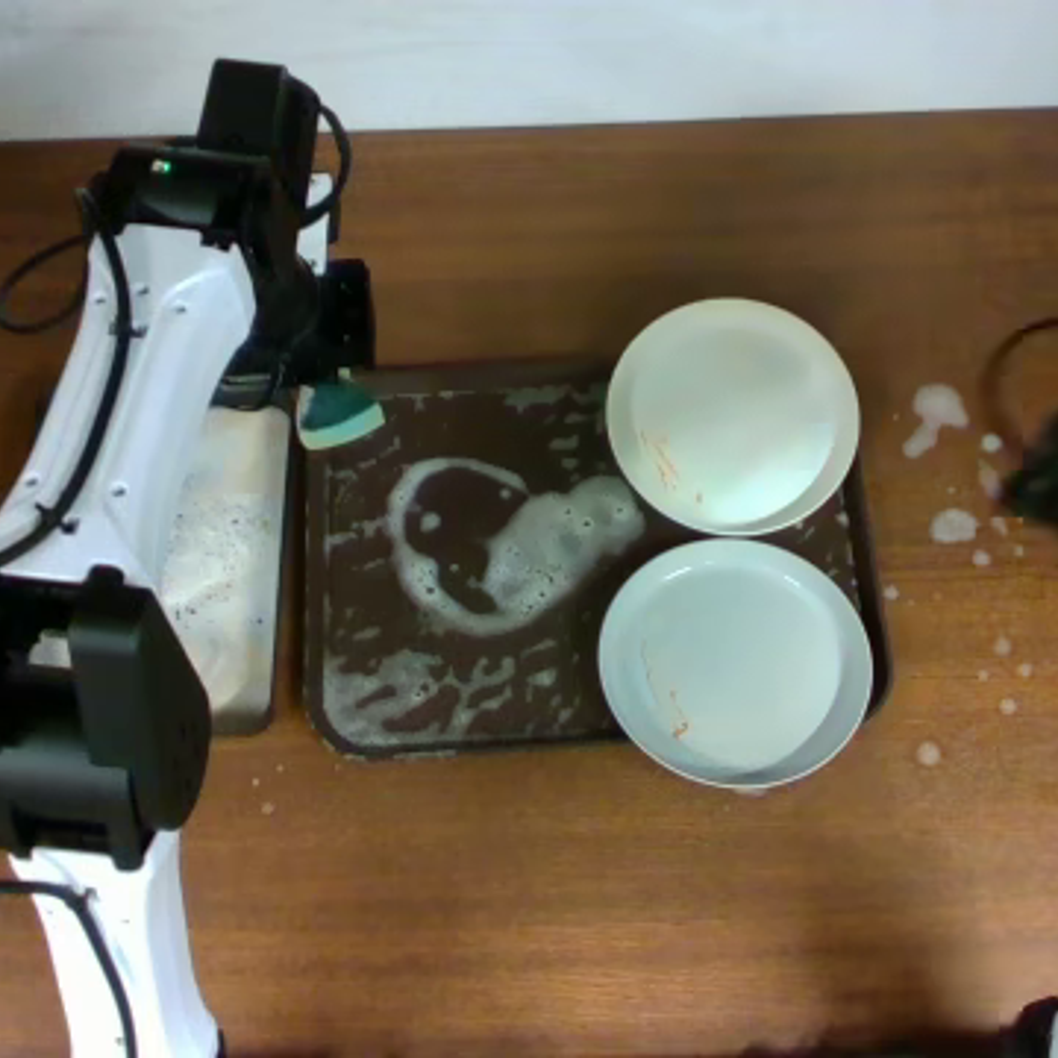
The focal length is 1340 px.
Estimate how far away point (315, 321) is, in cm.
75.8
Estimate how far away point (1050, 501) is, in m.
0.705
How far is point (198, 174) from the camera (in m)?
0.607
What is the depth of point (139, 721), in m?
0.504
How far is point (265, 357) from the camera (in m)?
0.767
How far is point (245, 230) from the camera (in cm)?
60.3
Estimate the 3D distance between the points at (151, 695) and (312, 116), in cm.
35.1
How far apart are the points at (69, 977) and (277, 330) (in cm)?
34.1
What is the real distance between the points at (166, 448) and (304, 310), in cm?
20.3
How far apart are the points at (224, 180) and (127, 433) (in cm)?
13.9
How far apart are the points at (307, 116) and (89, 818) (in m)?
0.378
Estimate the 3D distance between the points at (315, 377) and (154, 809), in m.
0.338
